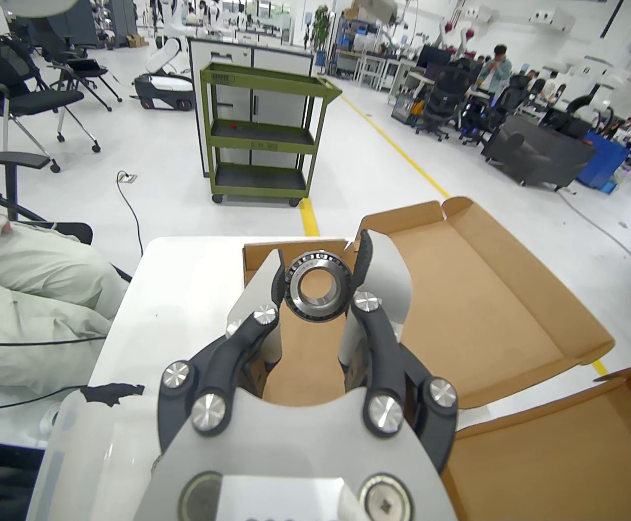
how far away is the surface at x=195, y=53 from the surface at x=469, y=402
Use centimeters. 182.6 cm
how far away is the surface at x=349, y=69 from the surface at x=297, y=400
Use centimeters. 569.1 cm
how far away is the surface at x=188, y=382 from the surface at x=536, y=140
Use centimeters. 321.7 cm
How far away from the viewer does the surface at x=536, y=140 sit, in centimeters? 210.4 cm
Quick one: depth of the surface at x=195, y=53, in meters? 1.263 m
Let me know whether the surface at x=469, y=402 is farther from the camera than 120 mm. yes
